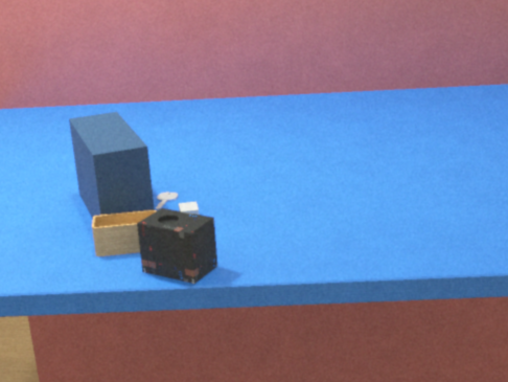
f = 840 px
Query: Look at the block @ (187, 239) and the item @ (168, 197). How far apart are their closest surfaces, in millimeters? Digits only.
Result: 149
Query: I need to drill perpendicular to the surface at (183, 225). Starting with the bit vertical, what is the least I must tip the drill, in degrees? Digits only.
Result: 2
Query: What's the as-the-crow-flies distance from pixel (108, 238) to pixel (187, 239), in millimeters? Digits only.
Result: 140
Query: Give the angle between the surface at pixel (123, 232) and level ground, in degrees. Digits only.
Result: 90
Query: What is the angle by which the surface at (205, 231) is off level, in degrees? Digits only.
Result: 89
